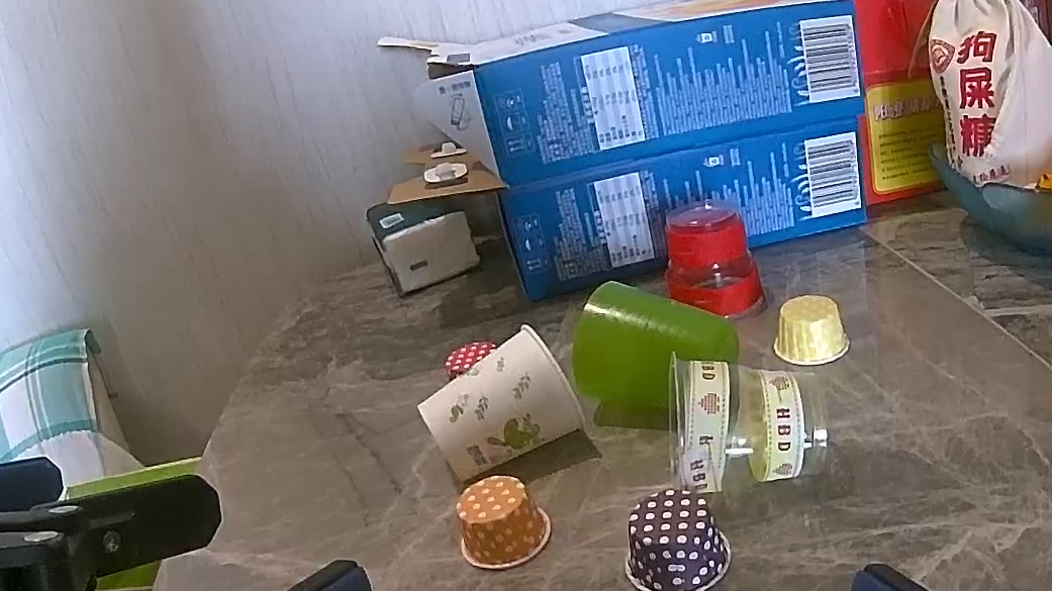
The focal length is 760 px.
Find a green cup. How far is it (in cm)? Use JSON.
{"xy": [629, 334], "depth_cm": 41.2}
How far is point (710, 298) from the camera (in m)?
0.512
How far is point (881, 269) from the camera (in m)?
0.539
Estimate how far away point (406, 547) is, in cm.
38.5
